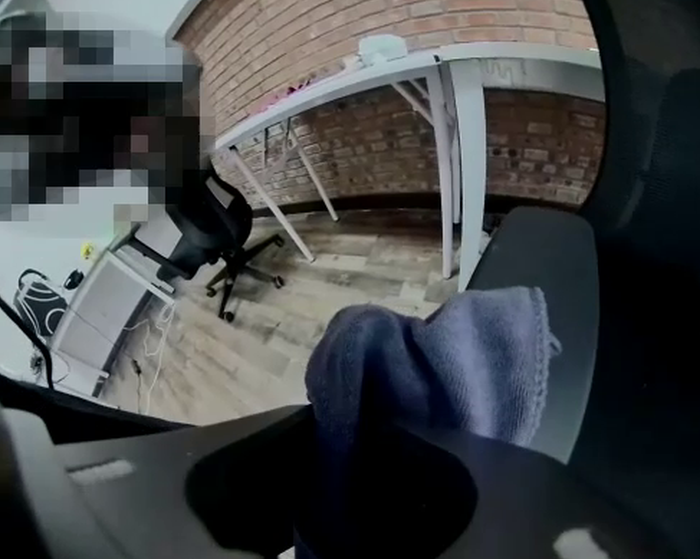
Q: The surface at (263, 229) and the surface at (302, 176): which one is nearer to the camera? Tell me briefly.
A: It's the surface at (302, 176).
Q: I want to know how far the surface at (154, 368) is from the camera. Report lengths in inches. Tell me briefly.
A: It's 47.7 inches away.
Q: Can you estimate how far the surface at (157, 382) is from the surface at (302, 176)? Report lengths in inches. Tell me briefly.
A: The distance is about 69.2 inches.
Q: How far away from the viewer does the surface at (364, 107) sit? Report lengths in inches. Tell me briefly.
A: I'd estimate 33.7 inches.
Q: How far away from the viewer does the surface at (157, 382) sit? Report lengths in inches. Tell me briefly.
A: Somewhere near 43.7 inches.
